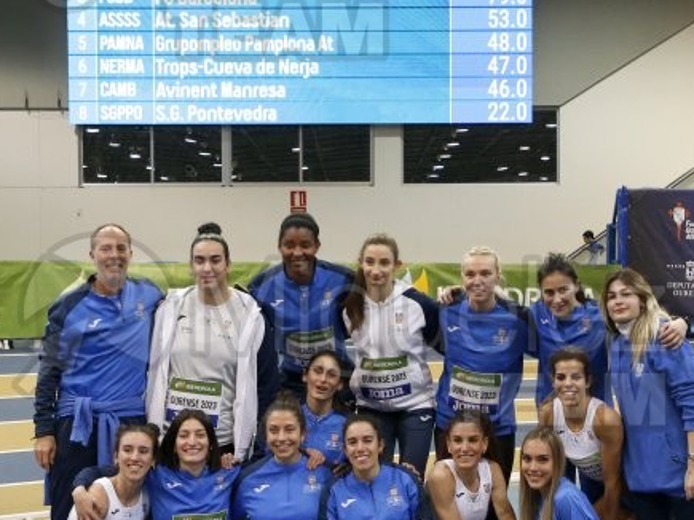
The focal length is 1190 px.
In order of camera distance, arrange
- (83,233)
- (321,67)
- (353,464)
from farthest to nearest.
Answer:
(83,233) → (321,67) → (353,464)

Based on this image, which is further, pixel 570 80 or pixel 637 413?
pixel 570 80

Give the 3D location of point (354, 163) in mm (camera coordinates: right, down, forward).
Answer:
(138, -1651, 20635)

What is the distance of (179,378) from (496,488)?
1497 mm

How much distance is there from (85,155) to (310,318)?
613 inches

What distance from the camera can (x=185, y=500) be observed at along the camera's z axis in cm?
499

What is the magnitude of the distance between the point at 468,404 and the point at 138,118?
464 inches

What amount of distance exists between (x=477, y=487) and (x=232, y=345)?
1269mm

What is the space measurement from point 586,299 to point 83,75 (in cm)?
1213

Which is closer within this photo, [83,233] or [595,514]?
[595,514]

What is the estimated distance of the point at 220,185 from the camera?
20.4m

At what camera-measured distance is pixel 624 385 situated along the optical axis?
5.04 metres

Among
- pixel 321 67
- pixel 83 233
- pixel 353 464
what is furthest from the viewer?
pixel 83 233

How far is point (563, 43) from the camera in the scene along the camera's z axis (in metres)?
21.5

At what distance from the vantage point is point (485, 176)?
20629 mm

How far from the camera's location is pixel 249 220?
2044 centimetres

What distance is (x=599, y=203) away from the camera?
21.0 metres

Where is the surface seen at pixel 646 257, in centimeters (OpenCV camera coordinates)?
(378, -3, 1501)

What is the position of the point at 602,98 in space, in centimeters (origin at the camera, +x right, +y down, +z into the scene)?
(451, -285, 2126)

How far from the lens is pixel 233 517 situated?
16.7ft

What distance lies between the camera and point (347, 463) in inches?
199

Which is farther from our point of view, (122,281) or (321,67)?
(321,67)

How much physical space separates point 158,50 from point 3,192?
553cm
